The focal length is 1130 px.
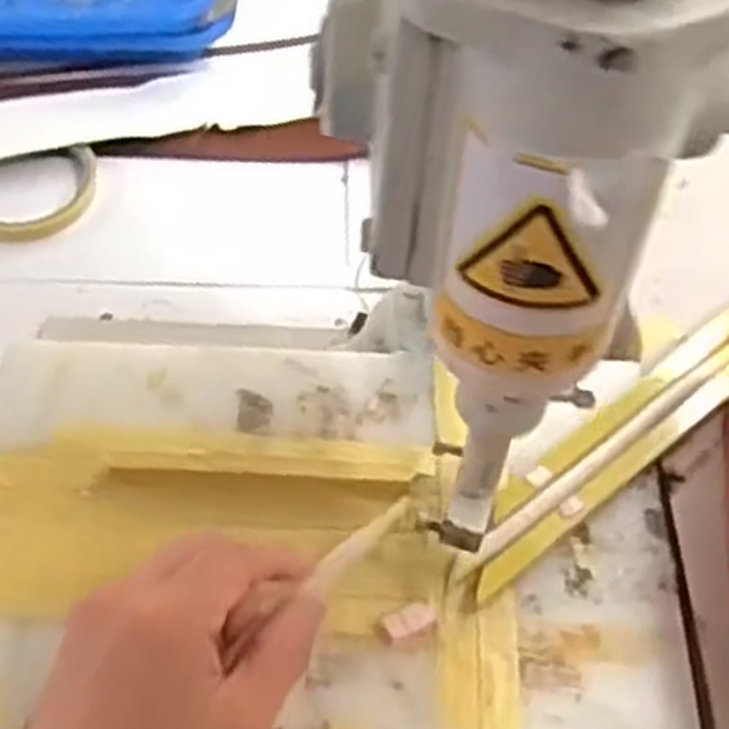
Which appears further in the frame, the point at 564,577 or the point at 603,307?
the point at 564,577

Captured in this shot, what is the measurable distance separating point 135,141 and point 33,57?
10.7 cm

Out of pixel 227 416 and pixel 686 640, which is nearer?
pixel 686 640

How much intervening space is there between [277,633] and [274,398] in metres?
0.129

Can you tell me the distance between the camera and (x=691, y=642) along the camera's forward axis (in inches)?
17.94

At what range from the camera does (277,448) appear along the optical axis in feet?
1.614

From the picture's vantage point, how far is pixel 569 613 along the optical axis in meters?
0.458

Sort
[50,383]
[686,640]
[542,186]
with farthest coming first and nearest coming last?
[50,383], [686,640], [542,186]

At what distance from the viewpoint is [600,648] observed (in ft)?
1.481

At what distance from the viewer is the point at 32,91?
689 mm

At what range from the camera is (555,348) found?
33.5cm

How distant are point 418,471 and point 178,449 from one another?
4.10 inches

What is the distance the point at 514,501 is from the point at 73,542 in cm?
18.4

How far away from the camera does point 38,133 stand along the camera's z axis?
67.0 cm

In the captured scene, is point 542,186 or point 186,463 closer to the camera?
point 542,186

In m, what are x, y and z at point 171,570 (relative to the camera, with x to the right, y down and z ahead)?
(-0.068, 0.072, 0.389)

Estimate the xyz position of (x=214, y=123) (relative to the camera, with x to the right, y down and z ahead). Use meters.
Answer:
(-0.093, -0.148, 0.687)

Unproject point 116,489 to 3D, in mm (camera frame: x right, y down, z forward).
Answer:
(-107, 54, 473)

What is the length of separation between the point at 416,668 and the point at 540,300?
0.185 m

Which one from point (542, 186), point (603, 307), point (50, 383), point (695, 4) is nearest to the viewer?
point (695, 4)

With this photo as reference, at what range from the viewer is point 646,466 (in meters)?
0.494

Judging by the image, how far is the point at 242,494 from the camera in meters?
0.473

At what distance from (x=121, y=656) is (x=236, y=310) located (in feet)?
0.948
